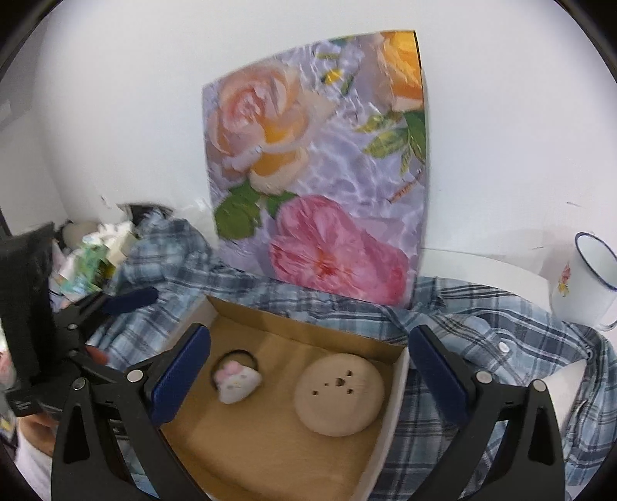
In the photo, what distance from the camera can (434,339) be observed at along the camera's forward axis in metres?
0.09

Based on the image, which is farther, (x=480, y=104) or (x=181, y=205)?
(x=181, y=205)

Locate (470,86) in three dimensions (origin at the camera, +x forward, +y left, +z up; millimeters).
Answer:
(164, -182, 192)

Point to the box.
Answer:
(397,370)

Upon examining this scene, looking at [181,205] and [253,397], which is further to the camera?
[181,205]

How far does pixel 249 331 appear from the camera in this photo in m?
0.27

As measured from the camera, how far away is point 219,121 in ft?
0.89

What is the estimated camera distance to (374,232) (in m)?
0.23

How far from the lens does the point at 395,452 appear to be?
0.14 m

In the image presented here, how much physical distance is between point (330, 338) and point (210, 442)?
16.5 cm

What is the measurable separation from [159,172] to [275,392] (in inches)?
20.86

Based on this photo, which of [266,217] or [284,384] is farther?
[266,217]

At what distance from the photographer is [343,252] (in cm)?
25.9

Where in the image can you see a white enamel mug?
(586, 285)

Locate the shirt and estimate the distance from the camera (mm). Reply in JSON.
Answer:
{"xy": [501, 331], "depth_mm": 158}

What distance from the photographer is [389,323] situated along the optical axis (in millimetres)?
235

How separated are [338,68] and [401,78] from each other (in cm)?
6.4

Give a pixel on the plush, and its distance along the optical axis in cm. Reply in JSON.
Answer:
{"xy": [237, 381], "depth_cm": 19.1}

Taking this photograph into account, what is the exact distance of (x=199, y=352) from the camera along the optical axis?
9.3 cm

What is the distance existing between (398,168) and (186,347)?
20.9 centimetres

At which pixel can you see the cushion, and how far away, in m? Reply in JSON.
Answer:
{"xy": [339, 393], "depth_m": 0.182}

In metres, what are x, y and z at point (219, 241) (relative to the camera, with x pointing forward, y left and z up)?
(0.363, 0.141, 0.025)
